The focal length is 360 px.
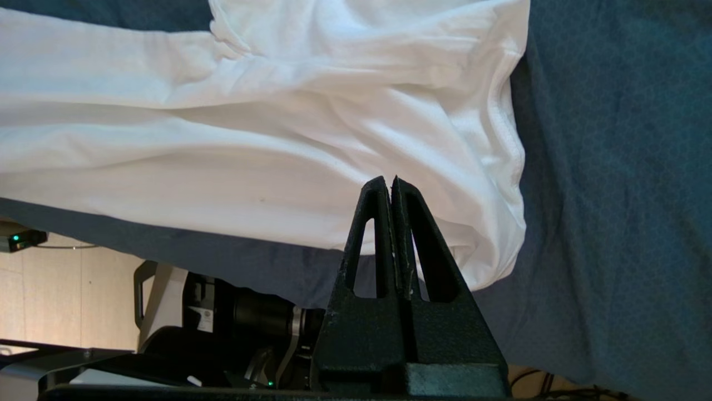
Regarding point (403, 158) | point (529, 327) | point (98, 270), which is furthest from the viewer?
point (98, 270)

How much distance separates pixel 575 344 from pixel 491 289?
0.309 feet

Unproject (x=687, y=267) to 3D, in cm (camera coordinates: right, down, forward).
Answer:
(26.2, 5.3, 28.3)

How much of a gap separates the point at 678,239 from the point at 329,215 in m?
0.28

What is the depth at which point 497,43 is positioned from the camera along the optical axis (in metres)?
0.25

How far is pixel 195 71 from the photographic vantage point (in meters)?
0.29

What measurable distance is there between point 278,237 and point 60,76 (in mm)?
231

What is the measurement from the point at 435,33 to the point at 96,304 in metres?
1.37

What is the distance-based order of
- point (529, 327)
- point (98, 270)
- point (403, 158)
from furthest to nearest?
point (98, 270) → point (529, 327) → point (403, 158)

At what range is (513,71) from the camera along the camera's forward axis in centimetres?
26.5

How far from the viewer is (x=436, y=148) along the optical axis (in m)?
0.26

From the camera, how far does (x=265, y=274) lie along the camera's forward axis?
0.37 m

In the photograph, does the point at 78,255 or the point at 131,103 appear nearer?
the point at 131,103

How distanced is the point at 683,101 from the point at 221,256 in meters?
0.41

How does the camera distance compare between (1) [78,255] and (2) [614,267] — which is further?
(1) [78,255]

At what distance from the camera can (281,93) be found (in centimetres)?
27.3

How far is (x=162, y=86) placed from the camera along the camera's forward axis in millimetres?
295

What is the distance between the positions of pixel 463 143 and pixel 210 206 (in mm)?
218

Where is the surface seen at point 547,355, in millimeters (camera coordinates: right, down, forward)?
(181, 147, 339)

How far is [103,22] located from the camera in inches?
12.40

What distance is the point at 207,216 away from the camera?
32.0 centimetres

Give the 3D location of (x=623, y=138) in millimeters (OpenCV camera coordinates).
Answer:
(201, -46, 270)

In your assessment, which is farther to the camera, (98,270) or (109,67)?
(98,270)
